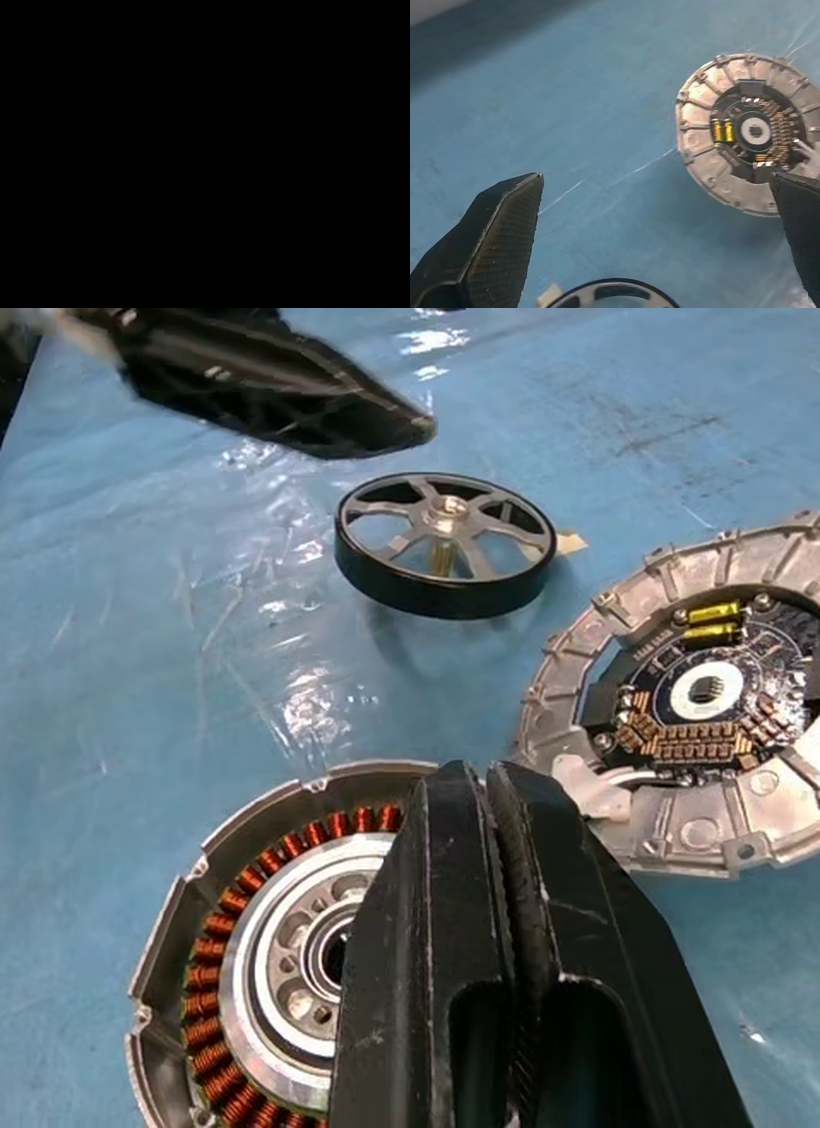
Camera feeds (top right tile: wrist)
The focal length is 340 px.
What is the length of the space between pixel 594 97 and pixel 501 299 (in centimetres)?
24.5

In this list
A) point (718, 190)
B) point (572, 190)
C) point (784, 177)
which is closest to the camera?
point (784, 177)

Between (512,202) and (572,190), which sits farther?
(572,190)

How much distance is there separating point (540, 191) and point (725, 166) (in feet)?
0.34

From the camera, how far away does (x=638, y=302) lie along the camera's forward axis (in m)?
0.17

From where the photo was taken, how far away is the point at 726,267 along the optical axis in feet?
0.60

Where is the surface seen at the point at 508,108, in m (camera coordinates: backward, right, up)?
(-0.310, -0.099, 0.042)

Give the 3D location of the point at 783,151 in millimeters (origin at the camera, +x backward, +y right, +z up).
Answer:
(-176, 90, 1)

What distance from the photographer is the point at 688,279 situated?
0.18 metres

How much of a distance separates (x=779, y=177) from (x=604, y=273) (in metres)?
0.13

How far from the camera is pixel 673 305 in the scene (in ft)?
0.56

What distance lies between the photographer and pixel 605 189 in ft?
0.75

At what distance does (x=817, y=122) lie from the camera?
178 mm

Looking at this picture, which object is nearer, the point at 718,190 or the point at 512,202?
the point at 512,202

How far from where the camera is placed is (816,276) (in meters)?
0.08

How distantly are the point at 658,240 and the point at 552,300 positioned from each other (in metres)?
0.07

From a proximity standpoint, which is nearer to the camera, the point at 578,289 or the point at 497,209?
the point at 497,209

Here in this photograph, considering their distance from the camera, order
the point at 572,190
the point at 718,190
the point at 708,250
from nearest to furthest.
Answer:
the point at 718,190 < the point at 708,250 < the point at 572,190

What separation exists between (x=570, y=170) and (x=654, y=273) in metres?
0.10

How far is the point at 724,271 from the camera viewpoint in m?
0.18

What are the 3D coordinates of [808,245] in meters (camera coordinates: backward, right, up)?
(-0.083, 0.049, -0.023)

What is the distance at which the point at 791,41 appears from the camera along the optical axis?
1.058 feet

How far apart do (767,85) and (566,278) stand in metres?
0.16
